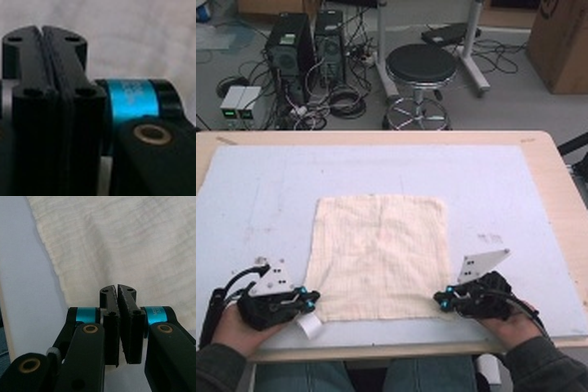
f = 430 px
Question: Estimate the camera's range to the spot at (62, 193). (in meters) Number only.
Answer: 0.086

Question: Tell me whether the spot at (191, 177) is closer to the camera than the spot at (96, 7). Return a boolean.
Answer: true

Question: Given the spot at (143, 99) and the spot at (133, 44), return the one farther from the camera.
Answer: spot at (133, 44)

